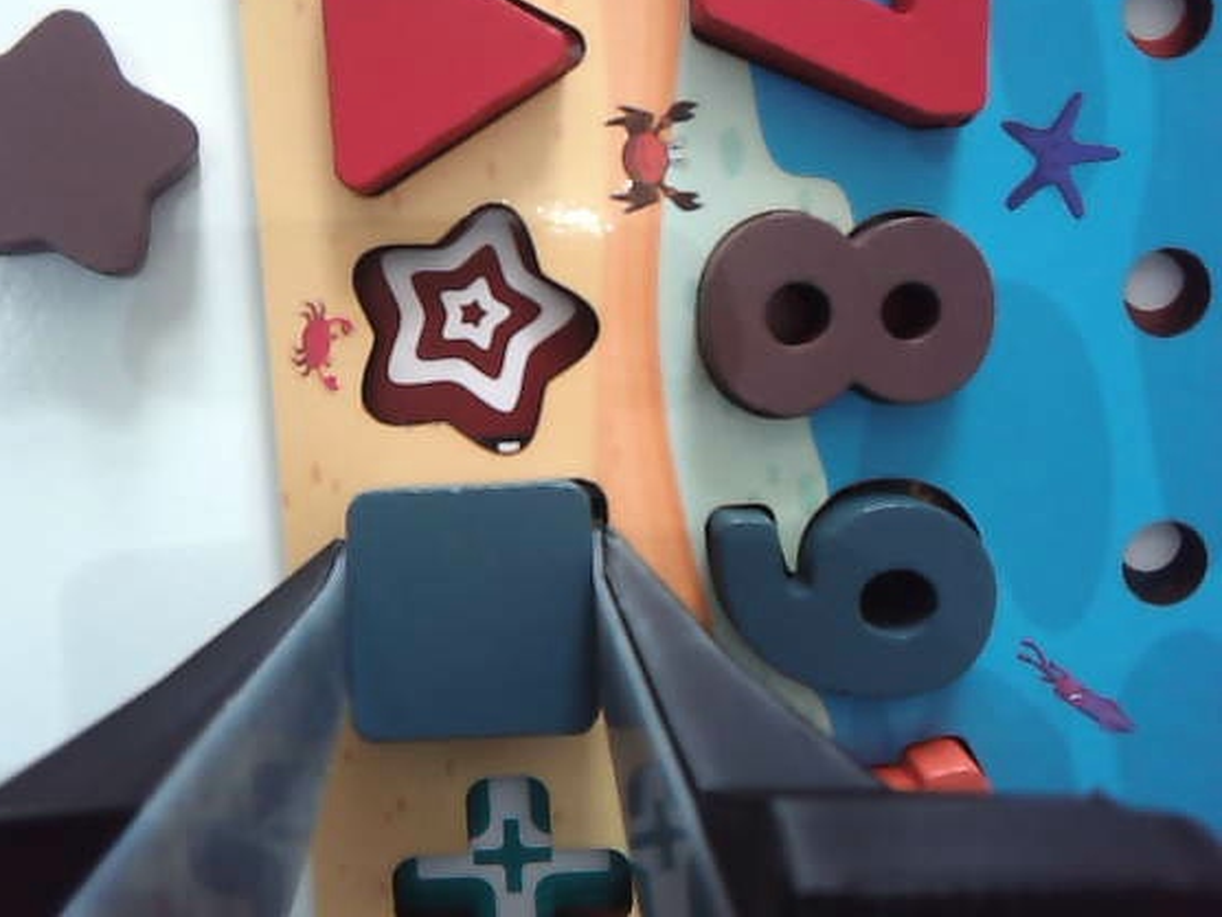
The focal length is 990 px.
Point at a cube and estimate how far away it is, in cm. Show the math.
Location: (472, 604)
Endpoints: (473, 488), (473, 738)
Size in the image = 738 - 488 = 250 px
Real size ≈ 2.9 cm
Depth = focal length × real size / size in the image = 990 × 2.9 / 250 = 11.5 cm
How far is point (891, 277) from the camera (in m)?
0.126
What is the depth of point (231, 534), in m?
0.139
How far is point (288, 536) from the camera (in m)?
0.136
